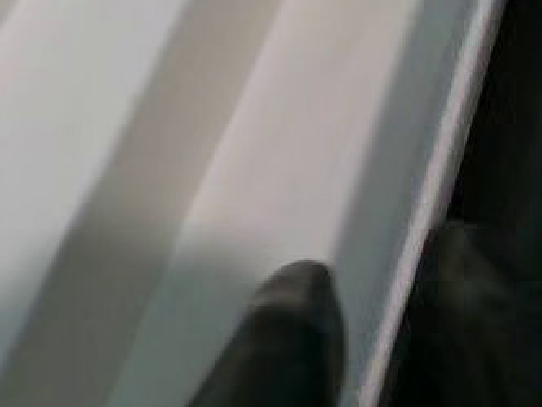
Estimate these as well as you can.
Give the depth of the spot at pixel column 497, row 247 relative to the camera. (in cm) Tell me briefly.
Maybe 8.2 centimeters.
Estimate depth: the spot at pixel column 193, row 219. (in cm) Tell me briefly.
The depth is 16.2 centimeters.
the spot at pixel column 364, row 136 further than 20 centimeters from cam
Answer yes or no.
No
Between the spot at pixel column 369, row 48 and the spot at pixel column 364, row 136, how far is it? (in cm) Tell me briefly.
I'd say 2.6 centimeters.
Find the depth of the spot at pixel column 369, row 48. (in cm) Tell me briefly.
Roughly 16.4 centimeters from the viewpoint.
